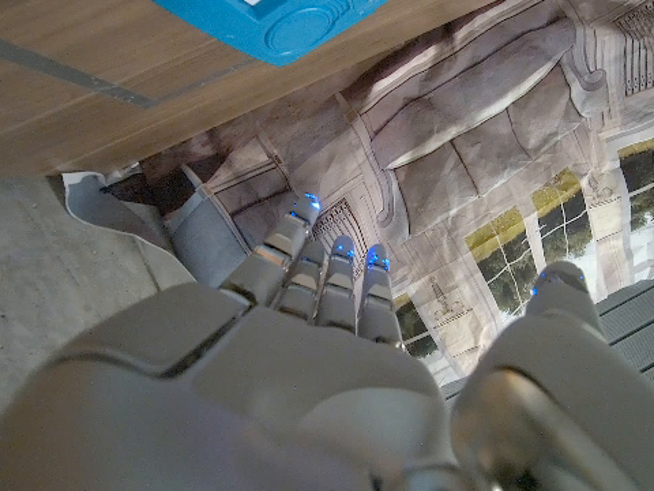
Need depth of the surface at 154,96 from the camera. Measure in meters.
0.414 m
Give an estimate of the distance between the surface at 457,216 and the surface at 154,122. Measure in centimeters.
62.0 cm
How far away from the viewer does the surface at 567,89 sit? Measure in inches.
27.3 in
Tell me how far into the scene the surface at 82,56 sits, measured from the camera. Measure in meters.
0.286 m
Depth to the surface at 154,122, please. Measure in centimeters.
49.9 cm
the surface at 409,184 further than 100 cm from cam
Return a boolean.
false
